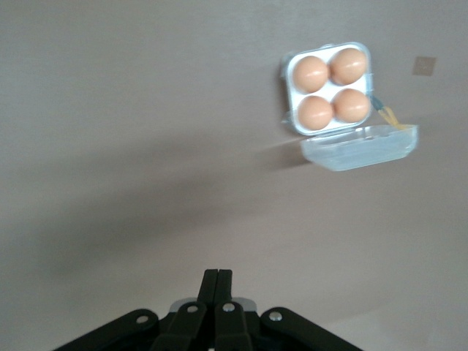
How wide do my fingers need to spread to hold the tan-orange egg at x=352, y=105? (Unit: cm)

4.2

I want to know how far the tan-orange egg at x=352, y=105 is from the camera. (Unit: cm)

33.2

